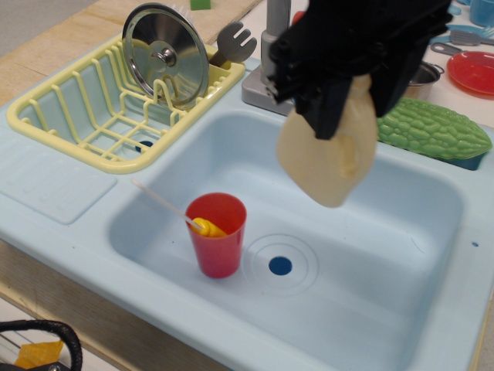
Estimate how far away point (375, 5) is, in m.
0.186
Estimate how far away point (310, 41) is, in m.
0.199
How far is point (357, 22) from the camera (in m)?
0.196
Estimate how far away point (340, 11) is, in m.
0.203
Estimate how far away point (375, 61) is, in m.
0.230
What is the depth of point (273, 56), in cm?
19.5
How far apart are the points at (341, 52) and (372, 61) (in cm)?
1.9
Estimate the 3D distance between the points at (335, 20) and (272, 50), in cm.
3.4
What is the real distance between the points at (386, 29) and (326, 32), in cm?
2.6
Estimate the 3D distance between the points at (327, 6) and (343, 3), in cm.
1.3
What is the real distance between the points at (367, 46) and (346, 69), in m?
0.014
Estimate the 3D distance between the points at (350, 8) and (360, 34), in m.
0.012
